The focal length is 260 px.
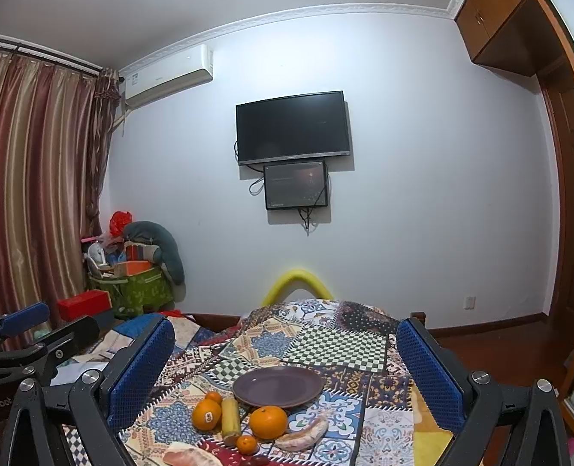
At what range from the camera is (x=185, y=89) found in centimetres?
180.6

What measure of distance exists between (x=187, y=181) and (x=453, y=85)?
207.5cm

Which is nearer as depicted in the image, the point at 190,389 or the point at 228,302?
the point at 190,389

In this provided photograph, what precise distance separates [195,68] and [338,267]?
5.824 feet

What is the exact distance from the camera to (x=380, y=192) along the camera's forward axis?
159.8cm

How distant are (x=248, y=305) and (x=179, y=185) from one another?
1042mm

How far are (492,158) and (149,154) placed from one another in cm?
261.9

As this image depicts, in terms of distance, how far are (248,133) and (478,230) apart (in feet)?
5.56

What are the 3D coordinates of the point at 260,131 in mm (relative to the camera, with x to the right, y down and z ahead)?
(-170, -665, 1644)

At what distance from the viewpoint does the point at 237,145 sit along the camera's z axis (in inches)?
66.29

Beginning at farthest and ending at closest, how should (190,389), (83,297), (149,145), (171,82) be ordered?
(149,145)
(171,82)
(83,297)
(190,389)

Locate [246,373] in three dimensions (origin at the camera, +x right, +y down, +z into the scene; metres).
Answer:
(-0.097, 0.333, 0.565)

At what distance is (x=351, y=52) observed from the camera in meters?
1.52

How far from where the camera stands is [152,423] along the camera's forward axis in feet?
1.13

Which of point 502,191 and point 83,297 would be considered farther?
point 502,191

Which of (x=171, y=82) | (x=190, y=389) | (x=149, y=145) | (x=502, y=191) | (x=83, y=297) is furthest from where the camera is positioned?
(x=149, y=145)

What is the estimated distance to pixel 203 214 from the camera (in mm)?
1859

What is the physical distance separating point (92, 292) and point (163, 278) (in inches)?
29.33

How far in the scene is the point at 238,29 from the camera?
1.66 metres

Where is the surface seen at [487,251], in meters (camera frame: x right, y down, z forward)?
(1.403, 0.111, 1.473)

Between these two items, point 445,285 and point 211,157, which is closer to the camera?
point 445,285

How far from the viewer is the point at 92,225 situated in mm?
1840

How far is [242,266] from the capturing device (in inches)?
72.29
